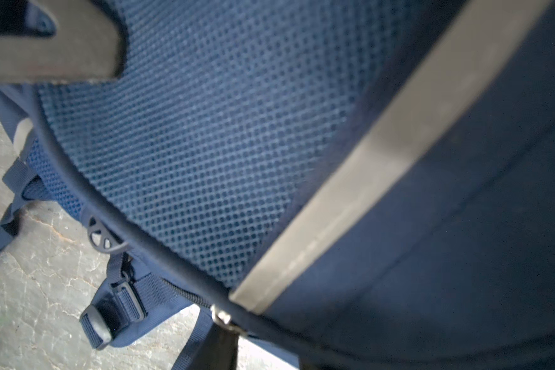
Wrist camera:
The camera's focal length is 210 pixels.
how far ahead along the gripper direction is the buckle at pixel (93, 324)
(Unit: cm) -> 5.2
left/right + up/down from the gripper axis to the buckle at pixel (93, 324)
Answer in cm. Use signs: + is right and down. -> [-14.7, 9.0]
